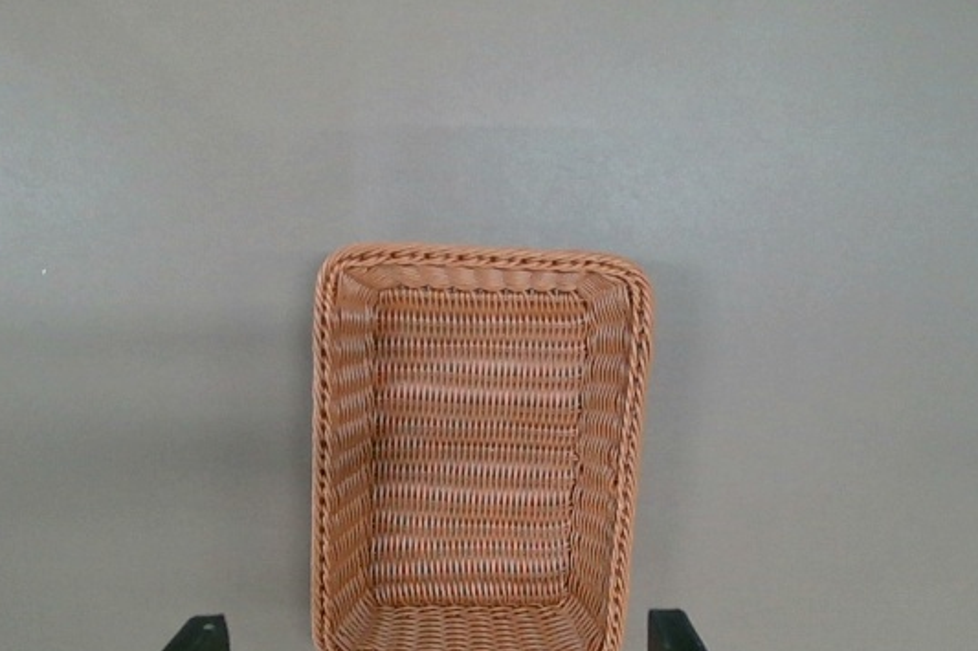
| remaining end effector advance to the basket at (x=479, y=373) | 42.0 centimetres. |
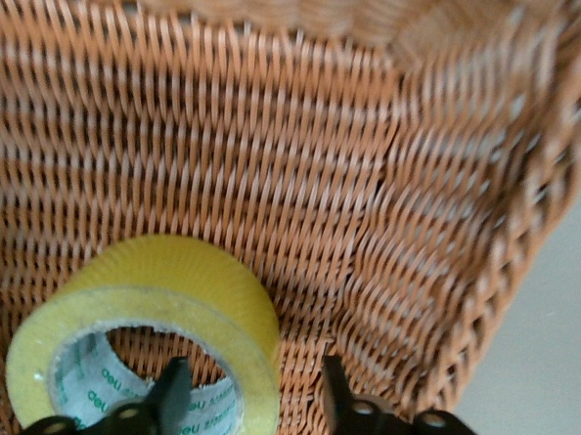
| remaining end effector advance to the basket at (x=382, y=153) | 0.8 centimetres. |
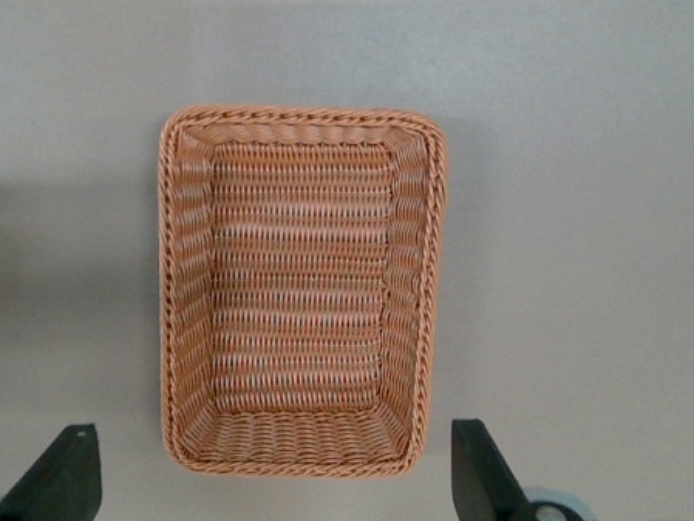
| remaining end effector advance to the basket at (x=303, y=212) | 41.6 centimetres. |
